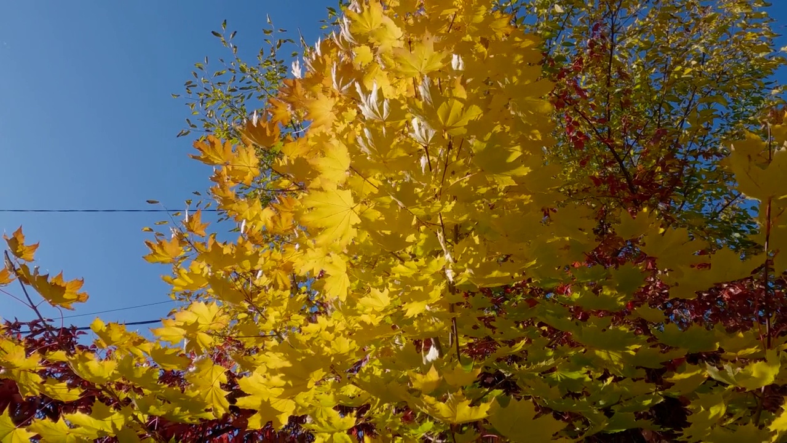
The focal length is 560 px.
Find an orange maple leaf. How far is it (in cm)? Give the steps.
Position in the image: (55, 288)
Opposite edges: (19, 272), (86, 300)
Size in the image = sqrt((86 - 19)**2 + (300 - 272)**2) = 73 px
Physical size ~ 13.0 cm
Distance from the camera = focal length * physical size / size in the image = 560 * 13.0 / 73 = 99.7 cm
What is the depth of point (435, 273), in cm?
82.2
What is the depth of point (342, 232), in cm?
84.9
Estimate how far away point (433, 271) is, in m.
0.792
